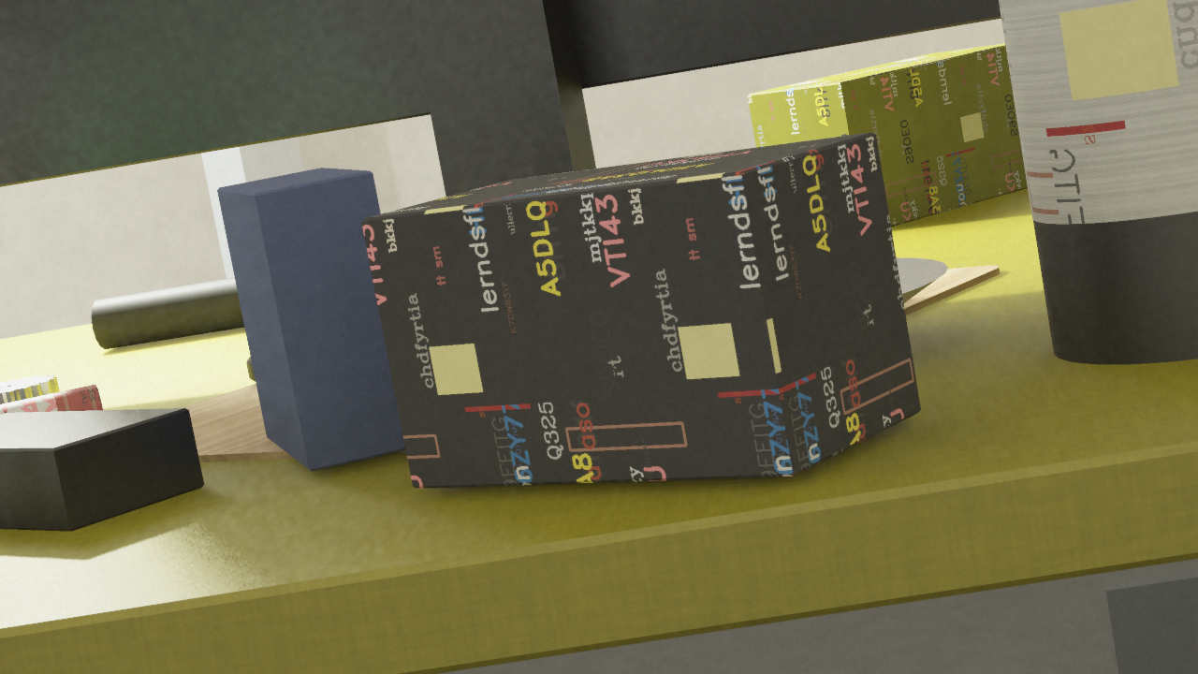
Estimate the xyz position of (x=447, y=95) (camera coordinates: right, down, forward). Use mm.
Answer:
(-59, -95, 937)

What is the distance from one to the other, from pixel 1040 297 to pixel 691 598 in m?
0.285

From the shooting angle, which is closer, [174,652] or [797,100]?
[174,652]

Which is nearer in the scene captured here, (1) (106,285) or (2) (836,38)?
(2) (836,38)

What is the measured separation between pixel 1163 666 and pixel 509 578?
87.15 inches

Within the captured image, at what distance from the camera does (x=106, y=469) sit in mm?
708

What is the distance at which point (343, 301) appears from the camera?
711 millimetres

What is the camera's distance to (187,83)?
100.5cm

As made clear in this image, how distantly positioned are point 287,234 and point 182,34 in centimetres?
32.3

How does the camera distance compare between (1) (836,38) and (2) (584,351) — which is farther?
(1) (836,38)

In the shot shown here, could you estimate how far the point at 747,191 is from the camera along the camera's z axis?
22.56 inches

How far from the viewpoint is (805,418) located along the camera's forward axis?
1.927 ft

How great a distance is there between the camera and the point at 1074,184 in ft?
2.169

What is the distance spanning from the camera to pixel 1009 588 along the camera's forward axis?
3.874m

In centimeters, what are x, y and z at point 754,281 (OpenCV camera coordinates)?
(3.7, -1.3, 57.6)

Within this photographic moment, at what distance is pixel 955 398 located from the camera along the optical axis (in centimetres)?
65.8

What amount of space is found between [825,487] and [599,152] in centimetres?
440.5
